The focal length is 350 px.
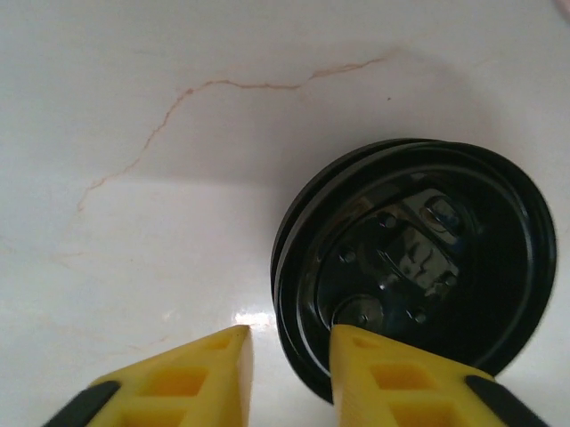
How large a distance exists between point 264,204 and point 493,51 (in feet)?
0.317

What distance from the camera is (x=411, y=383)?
0.072 m

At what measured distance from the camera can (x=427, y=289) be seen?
0.408ft

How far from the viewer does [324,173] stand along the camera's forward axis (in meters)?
0.124

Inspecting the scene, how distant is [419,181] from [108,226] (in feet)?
0.382

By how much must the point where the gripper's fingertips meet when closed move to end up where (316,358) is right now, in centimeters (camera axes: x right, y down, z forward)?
(0.9, 1.3, 2.2)

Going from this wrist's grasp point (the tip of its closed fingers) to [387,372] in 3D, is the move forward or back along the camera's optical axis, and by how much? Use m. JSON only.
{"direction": "back", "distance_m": 0.023}

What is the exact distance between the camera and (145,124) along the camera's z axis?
126 millimetres

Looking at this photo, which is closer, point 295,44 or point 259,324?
point 295,44

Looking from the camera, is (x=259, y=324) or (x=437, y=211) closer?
(x=437, y=211)

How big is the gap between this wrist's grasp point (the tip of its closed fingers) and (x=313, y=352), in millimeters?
26

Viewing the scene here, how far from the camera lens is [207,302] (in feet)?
0.482

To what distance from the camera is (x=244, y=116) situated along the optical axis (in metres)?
0.125

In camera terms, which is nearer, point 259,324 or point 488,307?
point 488,307

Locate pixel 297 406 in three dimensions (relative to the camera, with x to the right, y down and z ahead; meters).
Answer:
(0.005, 0.091, 0.163)

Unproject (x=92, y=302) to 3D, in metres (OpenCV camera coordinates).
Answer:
(-0.082, 0.038, 0.147)

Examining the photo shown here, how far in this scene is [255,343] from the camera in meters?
0.153

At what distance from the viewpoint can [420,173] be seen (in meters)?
0.107

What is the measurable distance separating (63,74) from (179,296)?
93 millimetres

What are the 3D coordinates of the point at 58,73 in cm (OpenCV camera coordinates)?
(-7.9, -4.9, 12.1)

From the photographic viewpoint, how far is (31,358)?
155mm

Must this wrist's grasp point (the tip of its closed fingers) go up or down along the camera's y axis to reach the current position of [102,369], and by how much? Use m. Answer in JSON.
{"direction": "down", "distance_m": 0.036}

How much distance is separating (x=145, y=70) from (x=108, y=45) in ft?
0.047

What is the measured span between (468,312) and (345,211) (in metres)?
0.064
